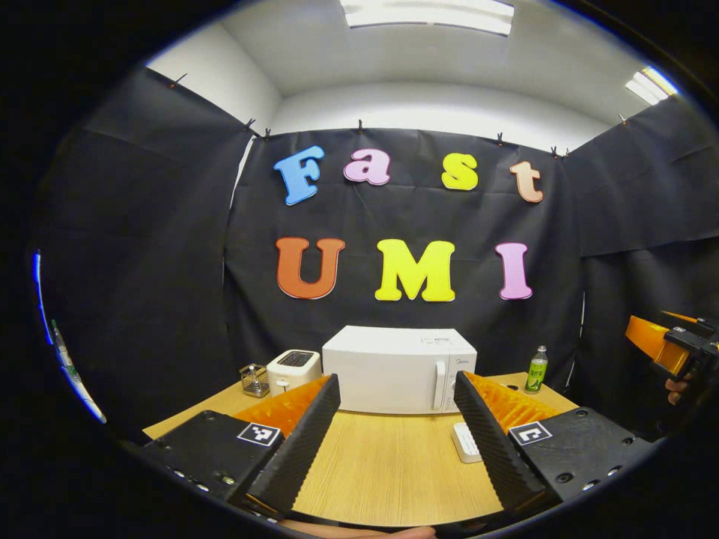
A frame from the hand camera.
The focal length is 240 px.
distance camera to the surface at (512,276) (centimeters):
87.9
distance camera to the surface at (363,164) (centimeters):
103.6
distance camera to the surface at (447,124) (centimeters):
106.7
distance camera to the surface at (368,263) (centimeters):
99.4
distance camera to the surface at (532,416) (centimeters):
6.3
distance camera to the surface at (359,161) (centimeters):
103.9
